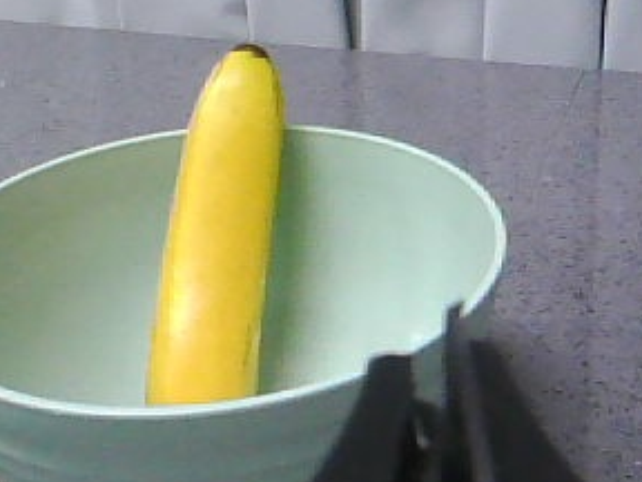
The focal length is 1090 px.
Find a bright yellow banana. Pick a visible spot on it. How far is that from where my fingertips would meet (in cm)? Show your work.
Where the fingertips would meet: pixel (445, 434), depth ≈ 11.7 cm
Bright yellow banana: pixel (228, 181), depth ≈ 42.2 cm
Forward = object depth − fingertip depth = 42.2 − 11.7 = 30.5 cm
Right of the fingertips ≈ -7.6 cm
Down from the fingertips ≈ -1.3 cm
Straight-line distance = √(forward² + right² + down²) = √(30.5² + (-7.6)² + (-1.3)²) = 31.5 cm
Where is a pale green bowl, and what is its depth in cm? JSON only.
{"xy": [30, 291], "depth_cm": 41.9}
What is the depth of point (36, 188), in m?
0.427
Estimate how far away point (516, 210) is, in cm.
60.9
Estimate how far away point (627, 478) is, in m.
0.404
